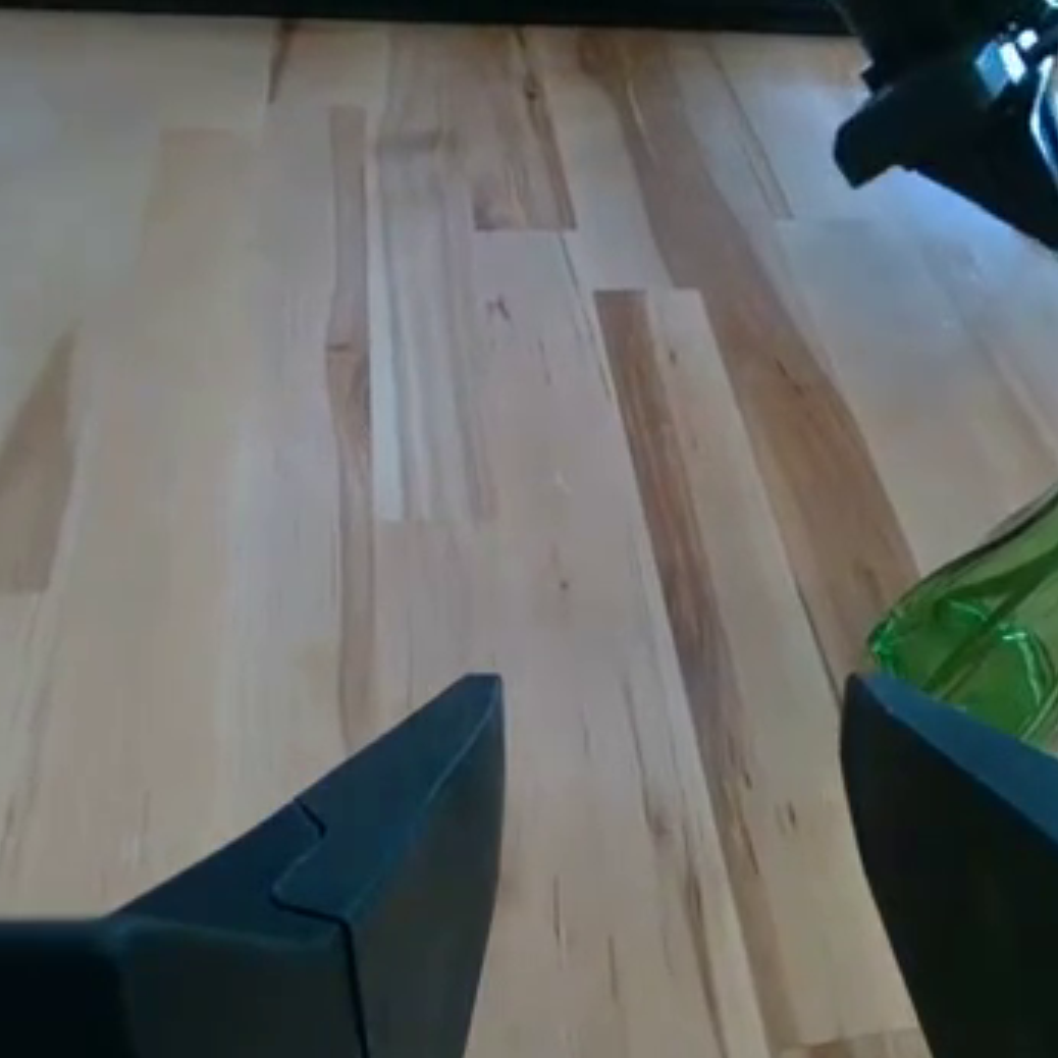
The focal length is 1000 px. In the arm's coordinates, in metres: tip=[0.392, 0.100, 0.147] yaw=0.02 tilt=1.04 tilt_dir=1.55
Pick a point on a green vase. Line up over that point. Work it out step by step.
Green vase: pixel (1035, 591)
Going straight down, the gripper lands at: (586, 1049)
Error right in the image ≈ 0.106 m
Error up in the image ≈ 0.094 m
Image right, in the arm's axes = (cos(yaw), sin(yaw)) = (cos(0.02), sin(0.02)) = (1.000, 0.020)
Image up, in the arm's axes = (-sin(yaw), cos(yaw)) = (-0.020, 1.000)
Move = error right * image right + error up * image up = 0.106 * (1.000, 0.020) + 0.094 * (-0.020, 1.000) = (0.104, 0.096) m
New position = tip + move = (0.392, 0.100) + (0.104, 0.096) = (0.496, 0.196) m
Distance to move = sqrt(0.104^2 + 0.096^2) = 0.142 m
Lined up before moving (within 0.02 m)? 0.142 >= 0.02, so no
